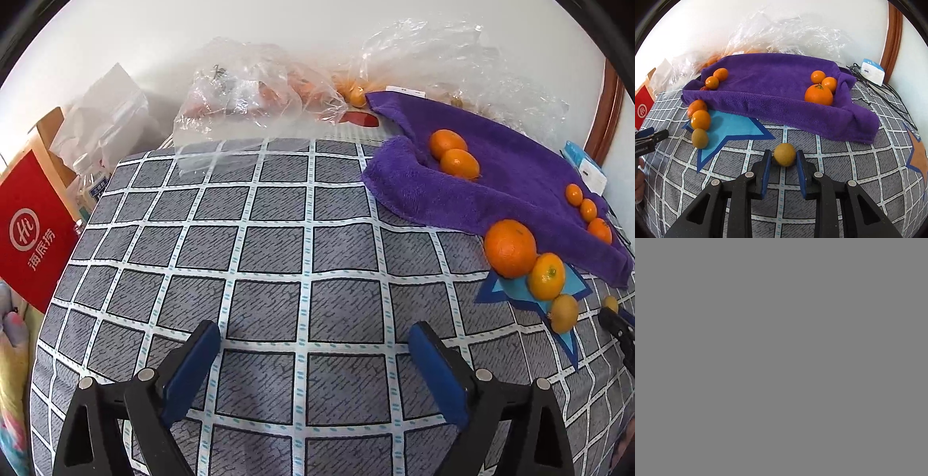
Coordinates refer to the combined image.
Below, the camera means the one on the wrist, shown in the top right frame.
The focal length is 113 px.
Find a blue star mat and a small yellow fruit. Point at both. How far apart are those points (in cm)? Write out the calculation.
Blue star mat: at (734, 126), depth ≈ 15.1 cm
Small yellow fruit: at (784, 157), depth ≈ 10.5 cm
Gap across the image ≈ 7.7 cm
Depth gap = 15.1 - 10.5 = 4.6 cm
Distance = sqrt(gap across the image^2 + depth gap^2) = sqrt(7.7^2 + 4.6^2) = 9.0 cm
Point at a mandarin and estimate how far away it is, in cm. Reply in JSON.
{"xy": [700, 120], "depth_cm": 12.7}
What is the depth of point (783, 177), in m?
0.107
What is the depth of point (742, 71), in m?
0.262
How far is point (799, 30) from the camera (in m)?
0.277
